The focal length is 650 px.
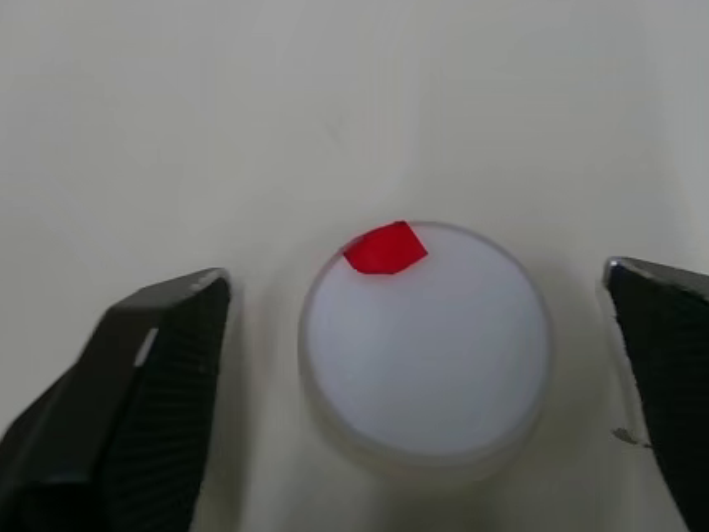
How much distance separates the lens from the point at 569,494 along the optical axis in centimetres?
9.6

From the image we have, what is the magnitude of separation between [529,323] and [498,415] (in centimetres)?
1.5

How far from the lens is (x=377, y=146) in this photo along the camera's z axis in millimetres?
130

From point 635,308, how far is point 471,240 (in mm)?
26

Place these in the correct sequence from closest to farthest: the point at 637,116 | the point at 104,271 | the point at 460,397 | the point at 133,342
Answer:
the point at 133,342, the point at 460,397, the point at 104,271, the point at 637,116

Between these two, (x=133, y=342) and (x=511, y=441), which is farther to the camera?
(x=511, y=441)

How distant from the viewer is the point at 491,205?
0.121 m

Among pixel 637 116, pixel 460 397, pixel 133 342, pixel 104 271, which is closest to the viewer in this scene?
pixel 133 342

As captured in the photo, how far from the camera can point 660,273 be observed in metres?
0.090

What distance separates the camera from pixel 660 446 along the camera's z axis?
84mm

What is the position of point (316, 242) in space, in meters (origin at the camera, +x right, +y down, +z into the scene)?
(-0.007, -0.004, 0.115)

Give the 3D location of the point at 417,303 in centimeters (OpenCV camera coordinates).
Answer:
(0.9, 0.5, 9.6)

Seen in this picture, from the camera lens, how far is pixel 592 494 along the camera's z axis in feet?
0.312

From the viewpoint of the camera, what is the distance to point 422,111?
0.135 m

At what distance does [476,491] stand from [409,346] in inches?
0.96

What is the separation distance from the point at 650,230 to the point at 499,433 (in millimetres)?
54

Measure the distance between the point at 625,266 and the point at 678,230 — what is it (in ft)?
0.090

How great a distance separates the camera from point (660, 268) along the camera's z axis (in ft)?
0.316

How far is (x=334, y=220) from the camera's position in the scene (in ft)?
0.388

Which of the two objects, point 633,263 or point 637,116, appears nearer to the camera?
point 633,263

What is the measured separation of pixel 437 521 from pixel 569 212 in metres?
0.060

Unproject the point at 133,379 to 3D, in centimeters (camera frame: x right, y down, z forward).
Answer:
(-2.2, 1.1, 6.6)

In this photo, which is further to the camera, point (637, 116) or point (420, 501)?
point (637, 116)
